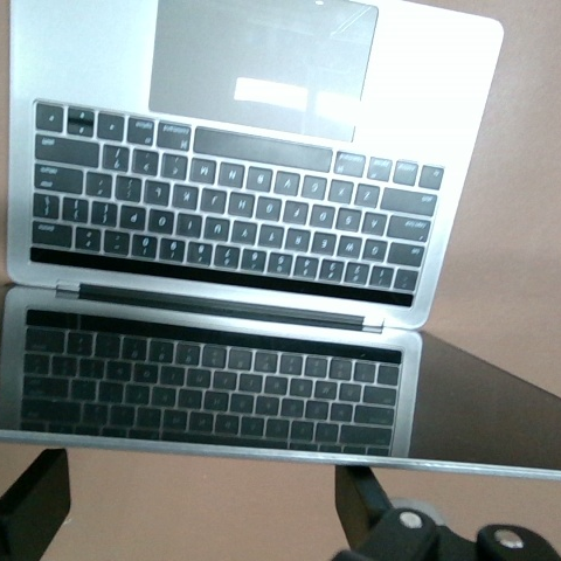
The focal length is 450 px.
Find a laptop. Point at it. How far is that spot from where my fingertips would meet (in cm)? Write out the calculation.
Where the fingertips would meet: pixel (204, 456), depth ≈ 16.4 cm
Laptop: pixel (237, 172), depth ≈ 29.8 cm
Forward = object depth - fingertip depth = 29.8 - 16.4 = 13.4 cm
Right of the fingertips ≈ 1.4 cm
Down from the fingertips ≈ -13.7 cm
Straight-line distance = √(forward² + right² + down²) = √(13.4² + 1.4² + (-13.7)²) = 19.2 cm
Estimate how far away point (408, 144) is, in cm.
30.2
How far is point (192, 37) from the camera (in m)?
0.275
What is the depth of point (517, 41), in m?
0.295
